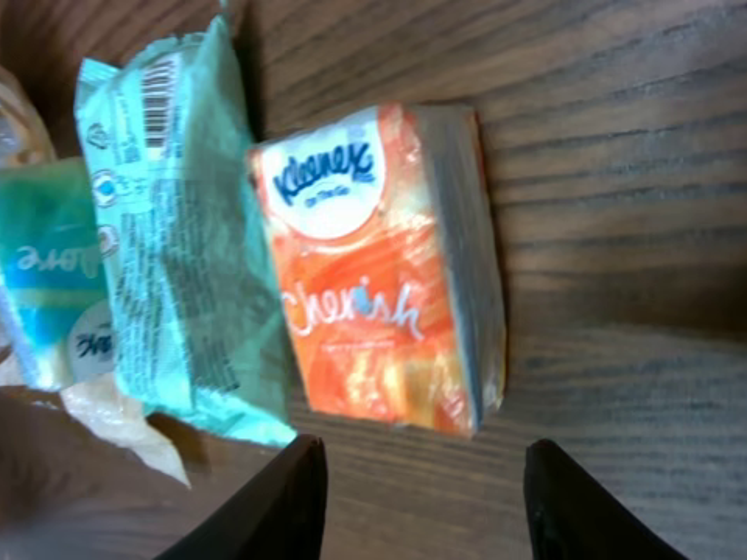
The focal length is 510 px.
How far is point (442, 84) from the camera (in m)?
0.12
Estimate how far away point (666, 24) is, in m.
0.09
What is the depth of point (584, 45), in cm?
10.0
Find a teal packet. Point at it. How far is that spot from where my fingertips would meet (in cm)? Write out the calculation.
Where the fingertips would meet: at (428, 463), depth ≈ 9.5 cm
Teal packet: at (204, 357), depth ≈ 14.7 cm
Ahead = object depth - fingertip depth = 14.7 - 9.5 = 5.2 cm
Right of the fingertips ≈ -6.6 cm
Down from the fingertips ≈ -1.2 cm
Distance = sqrt(ahead^2 + right^2 + down^2) = sqrt(5.2^2 + (-6.6)^2 + (-1.2)^2) = 8.5 cm
